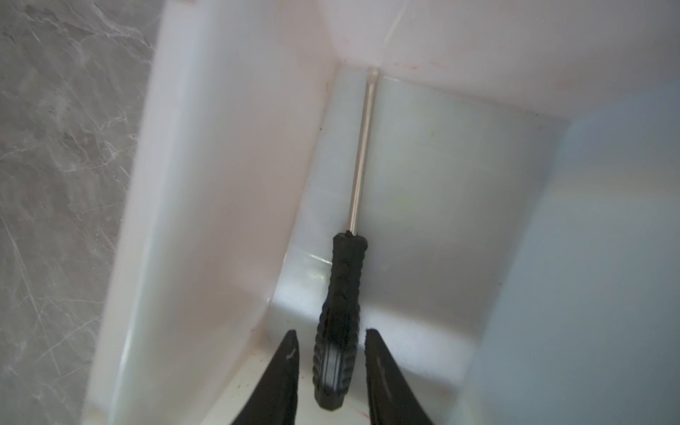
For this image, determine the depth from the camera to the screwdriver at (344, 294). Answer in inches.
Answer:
4.2
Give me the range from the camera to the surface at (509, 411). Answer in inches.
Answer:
4.2
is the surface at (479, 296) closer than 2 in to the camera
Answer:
Nope
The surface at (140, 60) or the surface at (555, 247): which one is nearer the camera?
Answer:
surface at (555, 247)
